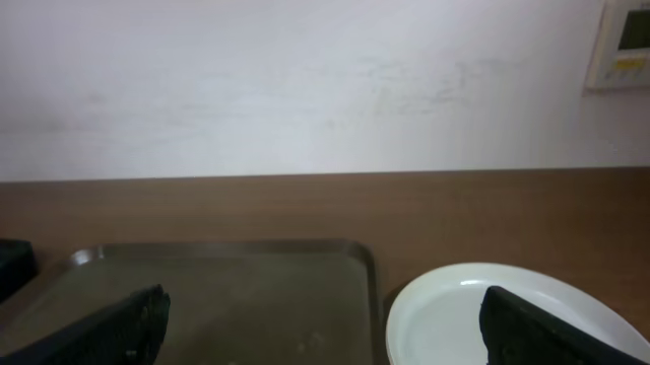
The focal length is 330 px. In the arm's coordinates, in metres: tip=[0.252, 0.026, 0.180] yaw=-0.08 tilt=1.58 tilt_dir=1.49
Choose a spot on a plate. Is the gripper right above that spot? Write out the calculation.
Plate: pixel (432, 327)
Where the gripper would land: below the image
Offset right in the image ≈ 0.085 m
Offset up in the image ≈ 0.147 m
Image right, in the arm's axes = (cos(yaw), sin(yaw)) = (cos(-0.08), sin(-0.08)) = (0.997, -0.080)
Image up, in the arm's axes = (-sin(yaw), cos(yaw)) = (0.080, 0.997)
Move = offset right × image right + offset up × image up = 0.085 × (0.997, -0.080) + 0.147 × (0.080, 0.997) = (0.097, 0.140) m
New position = tip + move = (0.252, 0.026) + (0.097, 0.140) = (0.349, 0.166) m
Distance to move = √(0.097² + 0.140²) = 0.170 m
Lined up (within 0.02 m)? 0.170 ≥ 0.02, so no
